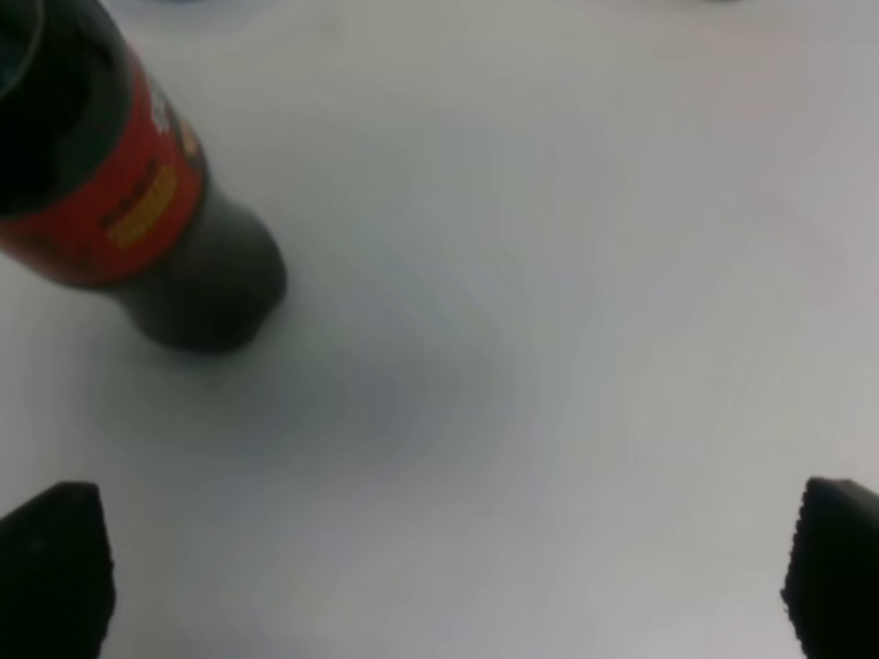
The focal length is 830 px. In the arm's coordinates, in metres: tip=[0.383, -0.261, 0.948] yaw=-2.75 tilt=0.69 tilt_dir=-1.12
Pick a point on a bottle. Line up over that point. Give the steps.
Bottle: at (124, 192)
Where the gripper would land: (458, 563)
Gap right in the image: about -0.074 m
Gap up in the image: about 0.079 m
Image right, in the arm's axes = (cos(yaw), sin(yaw)) = (cos(-2.75), sin(-2.75)) = (-0.924, -0.382)
Image up, in the arm's axes = (-sin(yaw), cos(yaw)) = (0.382, -0.924)
Move = gap right * image right + gap up * image up = -0.074 * (-0.924, -0.382) + 0.079 * (0.382, -0.924) = (0.099, -0.045) m
Goal = tip + move = (0.383, -0.261) + (0.099, -0.045) = (0.482, -0.306) m
Distance to move = sqrt(0.099^2 + (-0.045)^2) = 0.109 m
Lined up before moving (within 0.02 m)? 0.109 >= 0.02, so no
